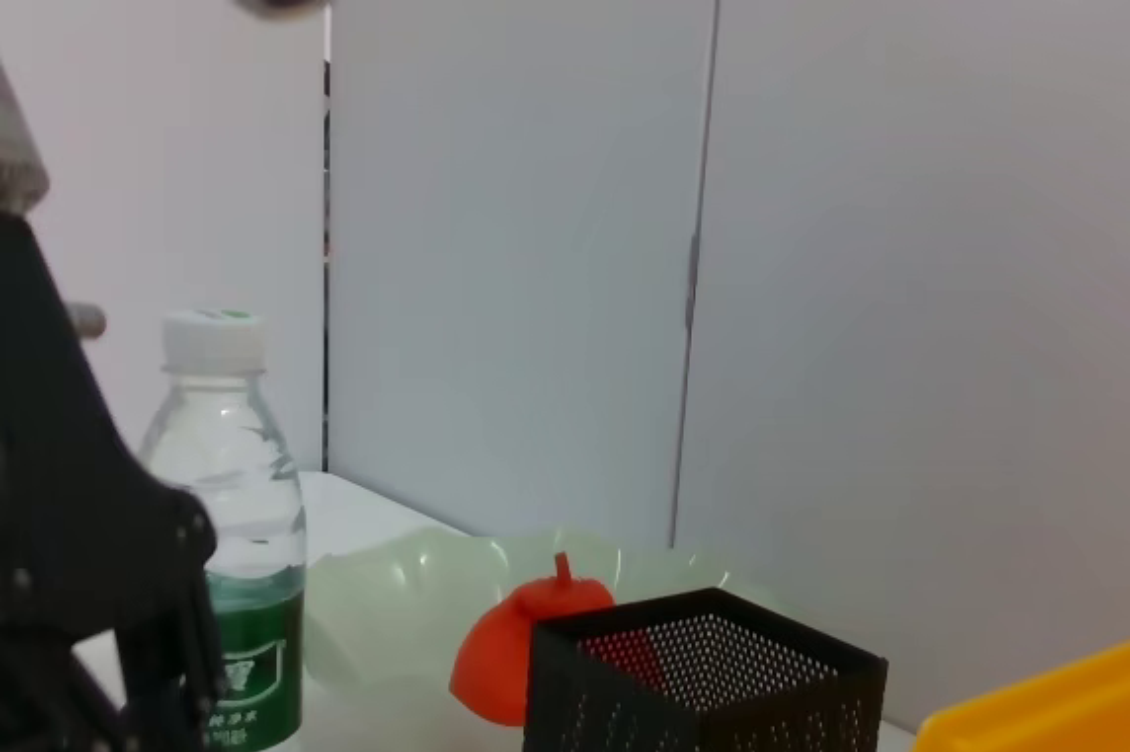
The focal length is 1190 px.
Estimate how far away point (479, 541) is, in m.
0.601
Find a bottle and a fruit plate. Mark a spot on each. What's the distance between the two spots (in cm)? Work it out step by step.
Bottle: at (234, 591), depth ~ 40.3 cm
Fruit plate: at (398, 591), depth ~ 56.6 cm
Gap across the image ~ 2.6 cm
Depth gap = 56.6 - 40.3 = 16.3 cm
Total distance = sqrt(gap across the image**2 + depth gap**2) = sqrt(2.6**2 + 16.3**2) = 16.5 cm
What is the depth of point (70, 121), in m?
0.776
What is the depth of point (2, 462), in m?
0.268
